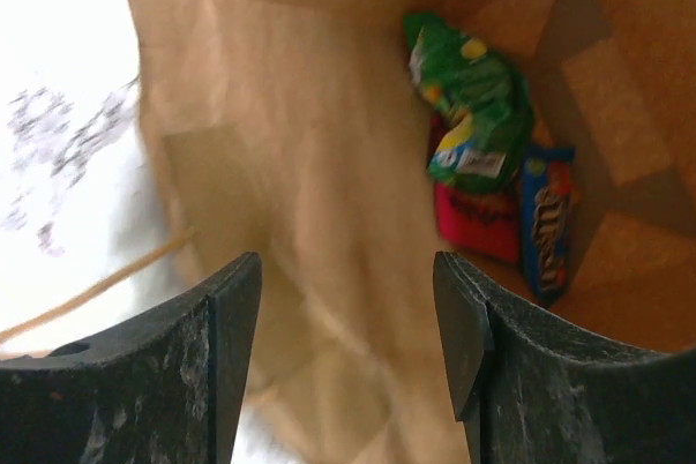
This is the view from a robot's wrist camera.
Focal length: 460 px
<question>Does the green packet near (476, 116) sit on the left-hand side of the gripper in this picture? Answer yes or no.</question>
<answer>No</answer>
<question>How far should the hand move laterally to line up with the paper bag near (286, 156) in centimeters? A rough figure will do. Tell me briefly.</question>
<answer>Roughly 3 centimeters to the left.</answer>
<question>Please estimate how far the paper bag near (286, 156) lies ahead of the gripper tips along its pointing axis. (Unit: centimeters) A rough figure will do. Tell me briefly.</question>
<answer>8 centimeters from the fingertips.</answer>
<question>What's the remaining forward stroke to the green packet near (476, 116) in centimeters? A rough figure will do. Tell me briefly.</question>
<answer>Close to 17 centimeters.</answer>
